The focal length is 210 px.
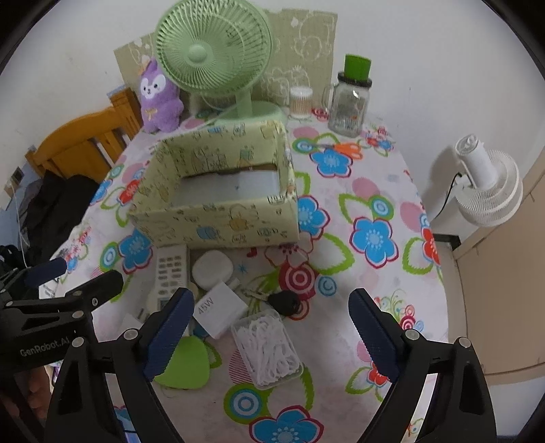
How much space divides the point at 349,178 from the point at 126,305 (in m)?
0.43

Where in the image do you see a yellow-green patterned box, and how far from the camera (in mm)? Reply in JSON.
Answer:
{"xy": [218, 225], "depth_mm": 228}

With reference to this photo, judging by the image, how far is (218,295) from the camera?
0.23 m

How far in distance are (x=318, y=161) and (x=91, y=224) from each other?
491mm

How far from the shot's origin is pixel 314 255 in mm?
278

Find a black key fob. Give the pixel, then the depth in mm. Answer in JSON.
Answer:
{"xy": [284, 303], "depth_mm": 244}

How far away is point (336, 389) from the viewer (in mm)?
189

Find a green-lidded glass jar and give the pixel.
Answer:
[351, 98]

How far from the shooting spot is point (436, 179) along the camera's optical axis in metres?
0.63

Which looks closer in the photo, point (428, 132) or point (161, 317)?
point (161, 317)

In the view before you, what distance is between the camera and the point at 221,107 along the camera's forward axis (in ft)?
1.69

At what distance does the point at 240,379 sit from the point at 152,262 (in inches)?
8.24

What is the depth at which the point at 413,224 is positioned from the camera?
0.30 m

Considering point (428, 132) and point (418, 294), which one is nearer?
point (418, 294)

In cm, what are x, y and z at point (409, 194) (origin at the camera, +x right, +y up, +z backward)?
(26.4, 7.5, -33.1)

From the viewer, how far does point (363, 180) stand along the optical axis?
34.7 centimetres

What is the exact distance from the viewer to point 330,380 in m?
0.20

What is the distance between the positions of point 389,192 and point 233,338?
0.34 m

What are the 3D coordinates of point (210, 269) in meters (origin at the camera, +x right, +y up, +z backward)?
(-0.077, -0.045, -0.257)

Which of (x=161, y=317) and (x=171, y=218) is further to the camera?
(x=171, y=218)

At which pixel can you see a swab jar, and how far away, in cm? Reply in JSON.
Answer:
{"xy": [300, 102], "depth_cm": 41.5}

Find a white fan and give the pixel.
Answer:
(487,191)
